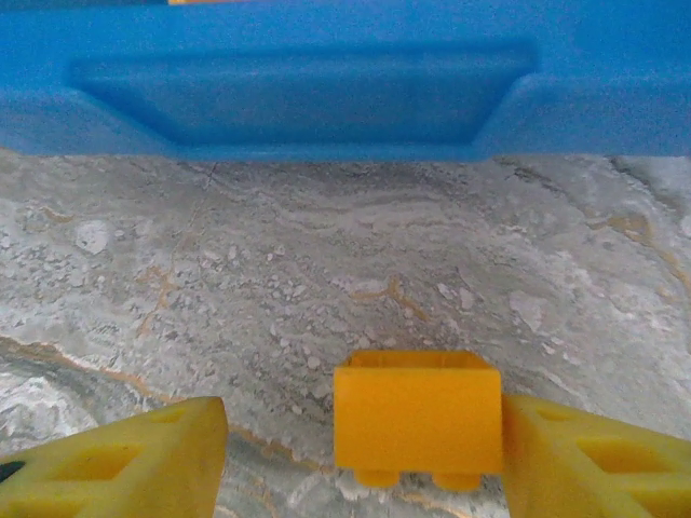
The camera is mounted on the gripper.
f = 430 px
Input: Which is further off, the point at (390, 298) or the point at (131, 125)?
Output: The point at (390, 298)
Input: Which is further off, the point at (648, 339) or the point at (177, 451)?
Output: The point at (648, 339)
Input: Which is further off, the point at (355, 249) or the point at (465, 90)?
Output: The point at (355, 249)
Input: Let me know the depth of the point at (513, 450).
Output: 0.081 metres
